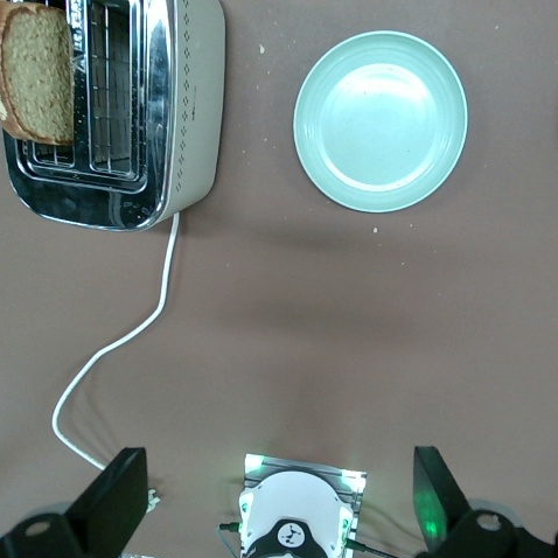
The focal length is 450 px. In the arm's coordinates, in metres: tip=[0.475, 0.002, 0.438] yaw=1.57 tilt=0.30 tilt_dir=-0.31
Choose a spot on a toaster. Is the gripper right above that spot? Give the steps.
Toaster: pixel (147, 63)
Going straight down, the gripper lands at: (334, 205)
Offset right in the picture: about -0.145 m
Offset up in the picture: about 0.155 m
Picture right, in the arm's axes = (cos(yaw), sin(yaw)) = (cos(1.57), sin(1.57)) = (0.001, 1.000)
Picture up, in the arm's axes = (-sin(yaw), cos(yaw)) = (-1.000, 0.001)
Move = offset right * picture right + offset up * picture up = -0.145 * (0.001, 1.000) + 0.155 * (-1.000, 0.001) = (-0.155, -0.145) m
New position = tip + move = (0.475, 0.002) + (-0.155, -0.145) = (0.320, -0.143) m
Length of the move = sqrt((-0.155)^2 + (-0.145)^2) = 0.212 m
Lined up (within 0.02 m)? 0.212 >= 0.02, so no
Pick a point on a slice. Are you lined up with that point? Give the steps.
Slice: pixel (25, 37)
Going straight down, the gripper lands at: (334, 205)
Offset right in the picture: about -0.228 m
Offset up in the picture: about 0.173 m
Picture right, in the arm's axes = (cos(yaw), sin(yaw)) = (cos(1.57), sin(1.57)) = (0.001, 1.000)
Picture up, in the arm's axes = (-sin(yaw), cos(yaw)) = (-1.000, 0.001)
Move = offset right * picture right + offset up * picture up = -0.228 * (0.001, 1.000) + 0.173 * (-1.000, 0.001) = (-0.173, -0.228) m
New position = tip + move = (0.475, 0.002) + (-0.173, -0.228) = (0.302, -0.226) m
Length of the move = sqrt((-0.173)^2 + (-0.228)^2) = 0.286 m
Lined up (within 0.02 m)? 0.286 >= 0.02, so no
